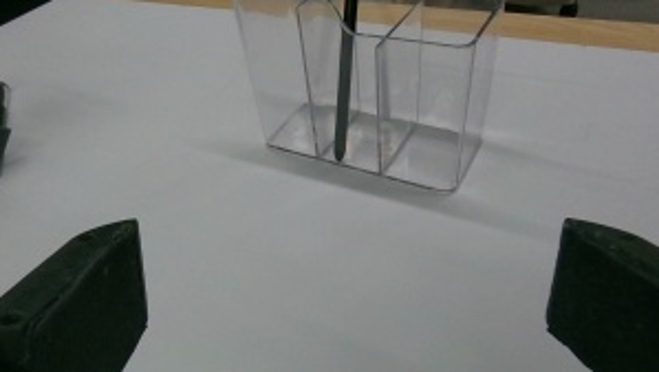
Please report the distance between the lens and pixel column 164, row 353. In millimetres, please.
Approx. 206 millimetres.

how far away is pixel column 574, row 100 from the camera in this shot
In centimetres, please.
Approx. 32.2 centimetres.

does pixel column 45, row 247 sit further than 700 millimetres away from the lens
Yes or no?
No.

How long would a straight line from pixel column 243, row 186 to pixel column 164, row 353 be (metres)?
Approx. 0.113 metres.

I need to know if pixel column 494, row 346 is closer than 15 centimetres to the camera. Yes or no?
No.

